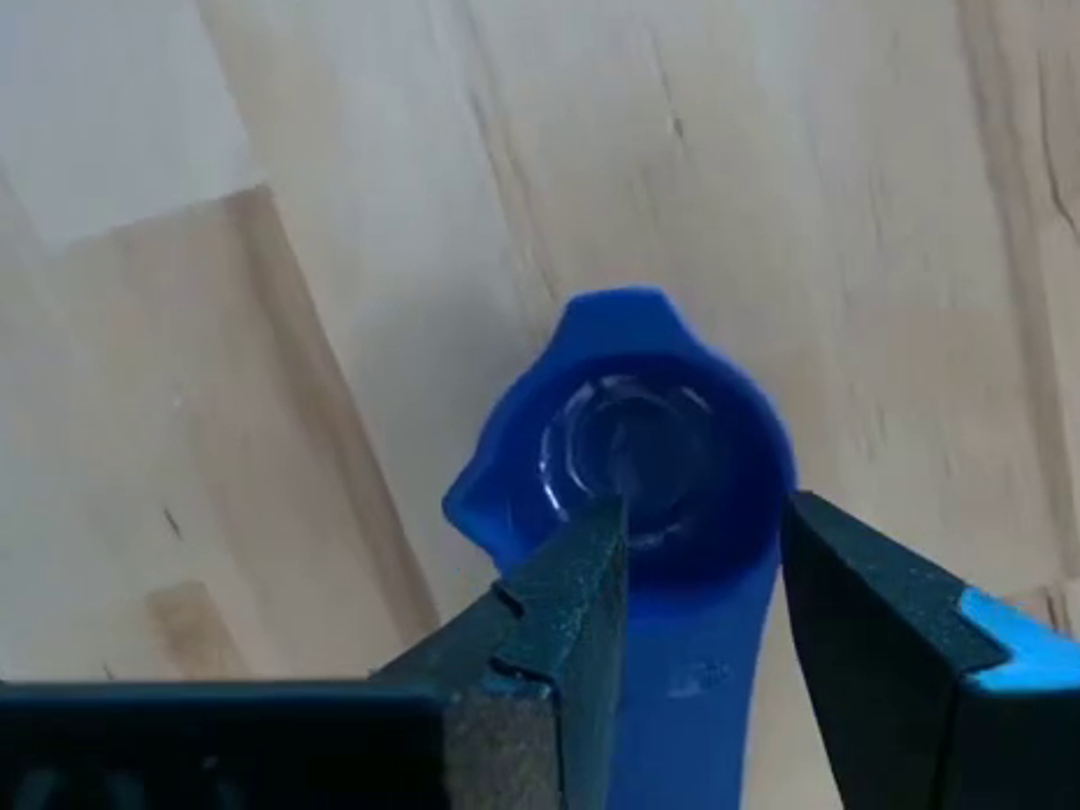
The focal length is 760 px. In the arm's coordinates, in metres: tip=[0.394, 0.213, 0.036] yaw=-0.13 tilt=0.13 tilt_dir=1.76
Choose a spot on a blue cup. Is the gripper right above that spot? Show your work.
Blue cup: pixel (635, 423)
Spot straight below the gripper: (708, 465)
Offset right in the image ≈ -0.013 m
Offset up in the image ≈ 0.007 m
Image right, in the arm's axes = (cos(yaw), sin(yaw)) = (cos(-0.13), sin(-0.13)) = (0.992, -0.130)
Image up, in the arm's axes = (-sin(yaw), cos(yaw)) = (0.130, 0.992)
Move = offset right * image right + offset up * image up = -0.013 * (0.992, -0.130) + 0.007 * (0.130, 0.992) = (-0.012, 0.009) m
New position = tip + move = (0.394, 0.213) + (-0.012, 0.009) = (0.382, 0.222) m
Length of the move = sqrt((-0.012)^2 + 0.009^2) = 0.015 m
Lined up (within 0.02 m)? 0.015 < 0.02, so yes
